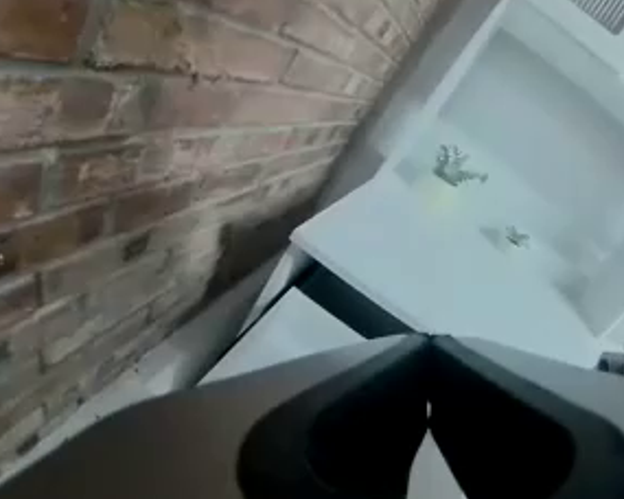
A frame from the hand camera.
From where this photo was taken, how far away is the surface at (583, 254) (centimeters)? Close to 79.3 centimeters.
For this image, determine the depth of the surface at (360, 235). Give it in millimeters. Close to 499 millimeters.
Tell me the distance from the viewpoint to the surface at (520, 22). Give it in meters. 0.533 meters from the camera.
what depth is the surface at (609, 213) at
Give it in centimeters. Somewhere near 71.2 centimeters.
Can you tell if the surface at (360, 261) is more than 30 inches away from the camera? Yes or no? no
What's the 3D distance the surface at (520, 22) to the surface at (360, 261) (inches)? Straight line: 26.2 inches.
